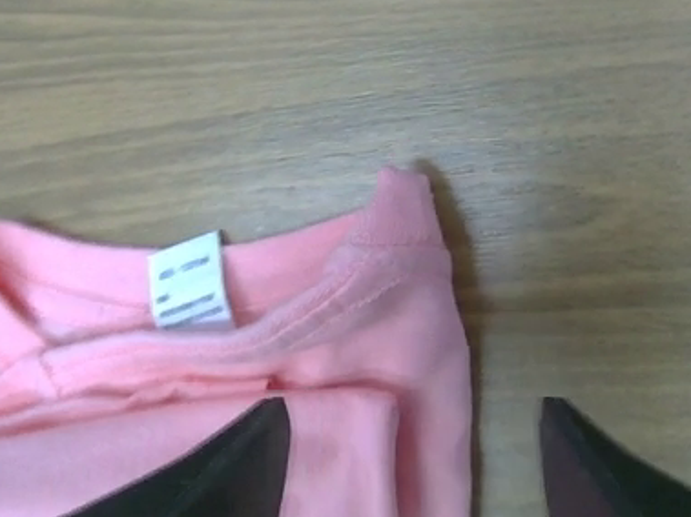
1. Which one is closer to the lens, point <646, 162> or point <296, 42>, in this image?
point <646, 162>
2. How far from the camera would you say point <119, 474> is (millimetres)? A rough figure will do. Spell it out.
two hundred four millimetres
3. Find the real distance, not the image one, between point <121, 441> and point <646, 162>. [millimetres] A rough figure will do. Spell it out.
one hundred fifty-nine millimetres
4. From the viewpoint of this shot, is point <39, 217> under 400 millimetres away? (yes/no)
yes
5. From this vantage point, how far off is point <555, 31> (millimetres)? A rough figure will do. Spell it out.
one hundred sixty-eight millimetres
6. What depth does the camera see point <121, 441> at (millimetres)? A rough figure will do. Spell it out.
two hundred seven millimetres
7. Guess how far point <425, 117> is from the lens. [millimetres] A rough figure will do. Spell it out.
one hundred eighty-four millimetres
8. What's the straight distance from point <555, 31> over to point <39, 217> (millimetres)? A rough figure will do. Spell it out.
one hundred sixty-seven millimetres
